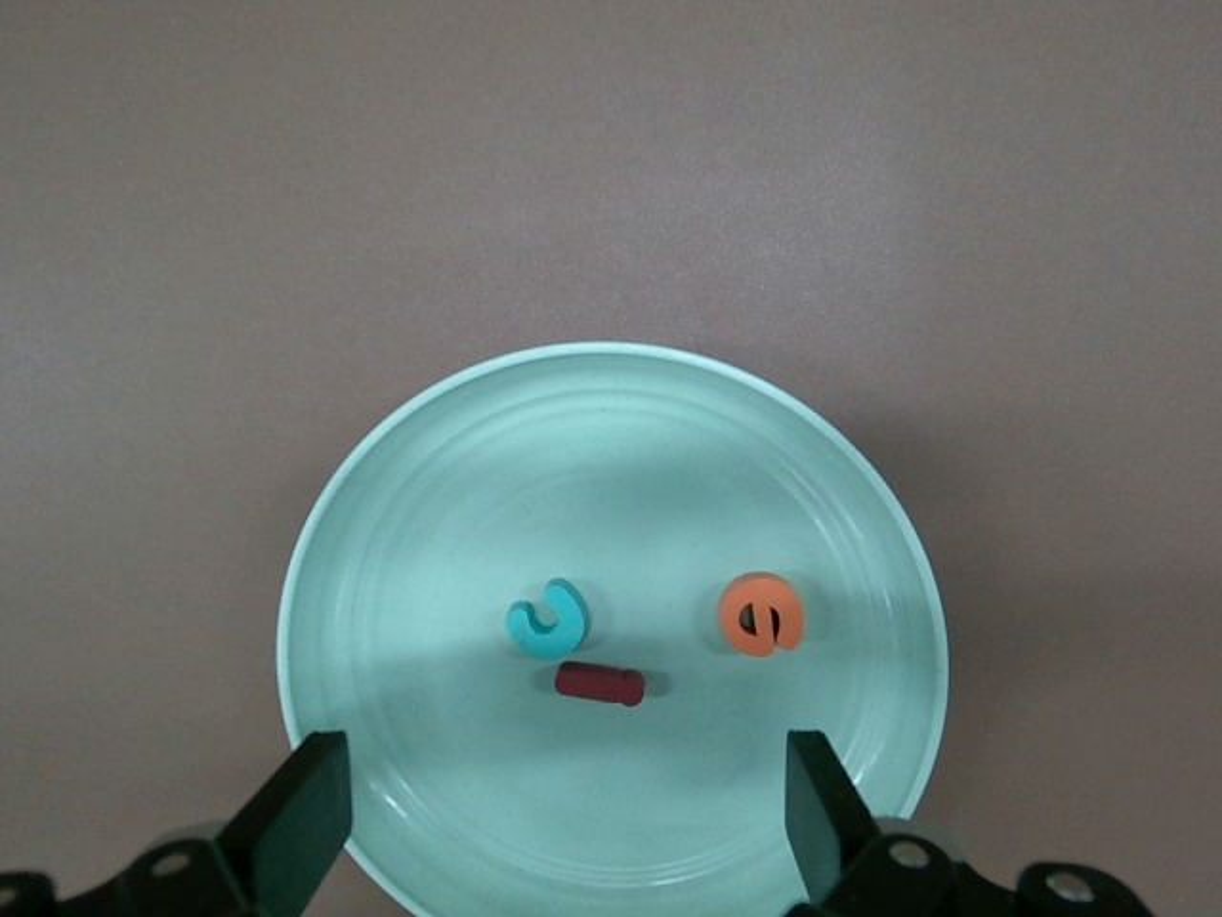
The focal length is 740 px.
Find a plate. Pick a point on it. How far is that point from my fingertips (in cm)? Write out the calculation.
Where the fingertips would meet: at (570, 746), depth ≈ 16.4 cm
Plate: at (634, 472), depth ≈ 23.0 cm
Forward = object depth - fingertip depth = 23.0 - 16.4 = 6.6 cm
Right of the fingertips ≈ 1.6 cm
Down from the fingertips ≈ -6.0 cm
Distance = √(forward² + right² + down²) = √(6.6² + 1.6² + (-6.0)²) = 9.1 cm
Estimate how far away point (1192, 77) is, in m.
0.209
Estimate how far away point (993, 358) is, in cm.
22.3
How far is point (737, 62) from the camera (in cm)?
21.7
